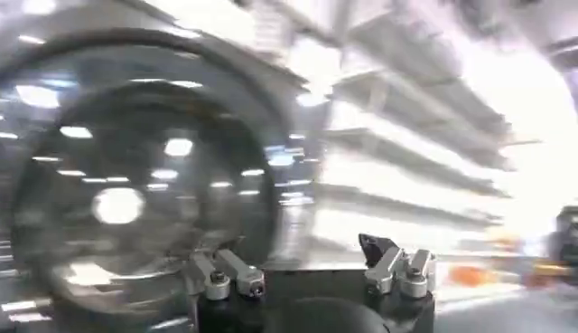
- If I'm looking through this camera, how far away is the surface at (135, 81), in centimetres? A rough figure will do. Number only.
= 47
- If I'm looking through this camera, how far away is the surface at (334, 111), in centimetres? A rough figure will do. Number only.
= 180
- If I'm looking through this camera, how far away is the surface at (195, 235), in centimetres? A rough figure will do. Number only.
= 58
- If I'm looking through this camera, how far away is the surface at (157, 79), in centimetres? A rough figure will do. Number only.
= 48
- If I'm looking through this camera, how far away is the surface at (146, 94), in centimetres? A rough figure will do. Number only.
= 48
- If I'm looking through this camera, how far away is the surface at (355, 128), in centimetres? A rough figure will do. Number only.
= 187
